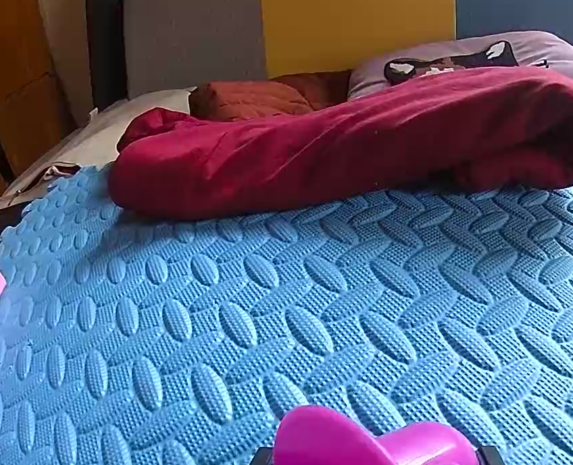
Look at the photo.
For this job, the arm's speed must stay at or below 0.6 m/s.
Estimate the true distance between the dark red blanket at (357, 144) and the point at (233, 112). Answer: 0.316 m
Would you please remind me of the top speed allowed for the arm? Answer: The top speed allowed for the arm is 0.6 m/s.
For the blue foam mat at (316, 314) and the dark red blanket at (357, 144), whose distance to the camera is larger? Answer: the dark red blanket
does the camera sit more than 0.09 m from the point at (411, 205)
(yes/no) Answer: yes
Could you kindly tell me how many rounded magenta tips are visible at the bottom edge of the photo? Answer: There are two rounded magenta tips at the bottom edge.
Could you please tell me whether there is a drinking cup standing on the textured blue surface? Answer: No, there isn't.
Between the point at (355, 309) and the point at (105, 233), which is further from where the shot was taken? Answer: the point at (105, 233)
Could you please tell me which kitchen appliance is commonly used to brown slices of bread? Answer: A toaster.
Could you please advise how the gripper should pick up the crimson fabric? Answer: Please pinch a loose fold of the fabric and lift it slowly so it doesn't snag or drag.
